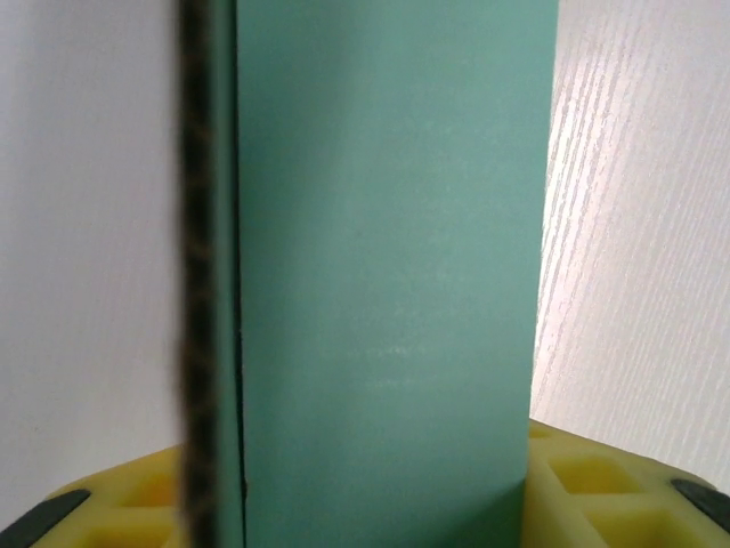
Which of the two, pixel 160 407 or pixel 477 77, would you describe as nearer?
pixel 477 77

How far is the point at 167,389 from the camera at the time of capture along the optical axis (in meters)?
0.157

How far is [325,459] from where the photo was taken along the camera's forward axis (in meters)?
0.064

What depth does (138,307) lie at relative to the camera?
15.2cm

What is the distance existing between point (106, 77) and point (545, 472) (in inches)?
6.41

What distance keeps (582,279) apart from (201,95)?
148 millimetres

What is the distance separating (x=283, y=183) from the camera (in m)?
0.061

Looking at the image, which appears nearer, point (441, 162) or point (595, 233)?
point (441, 162)

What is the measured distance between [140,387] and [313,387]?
11.8cm

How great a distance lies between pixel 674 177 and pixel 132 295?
0.198m

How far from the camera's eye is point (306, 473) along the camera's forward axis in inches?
2.53

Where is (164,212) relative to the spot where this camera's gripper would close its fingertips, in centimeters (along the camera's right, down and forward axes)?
(-6.8, -5.5, 5.6)

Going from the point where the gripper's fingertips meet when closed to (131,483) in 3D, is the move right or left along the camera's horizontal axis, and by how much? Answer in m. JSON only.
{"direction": "left", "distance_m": 0.037}

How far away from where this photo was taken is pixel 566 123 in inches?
6.18

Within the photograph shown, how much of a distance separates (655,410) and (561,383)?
0.135 ft

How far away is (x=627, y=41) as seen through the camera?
15.5 cm

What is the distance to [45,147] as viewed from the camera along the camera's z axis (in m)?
0.144

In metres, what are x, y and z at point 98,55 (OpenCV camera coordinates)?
(-0.084, -0.070, 0.142)

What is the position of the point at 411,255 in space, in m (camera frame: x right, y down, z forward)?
(0.007, -0.003, 0.064)

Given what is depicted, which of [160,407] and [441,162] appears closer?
[441,162]

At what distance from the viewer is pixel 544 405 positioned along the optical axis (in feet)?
0.557

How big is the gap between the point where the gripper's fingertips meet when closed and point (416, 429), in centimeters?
3.0

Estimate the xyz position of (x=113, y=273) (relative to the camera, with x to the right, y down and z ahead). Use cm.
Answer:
(-8.4, 0.0, 15.0)

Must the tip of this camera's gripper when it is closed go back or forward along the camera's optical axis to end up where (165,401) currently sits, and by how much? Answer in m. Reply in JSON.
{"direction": "forward", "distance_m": 0.064}

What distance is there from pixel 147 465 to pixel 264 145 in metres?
0.054
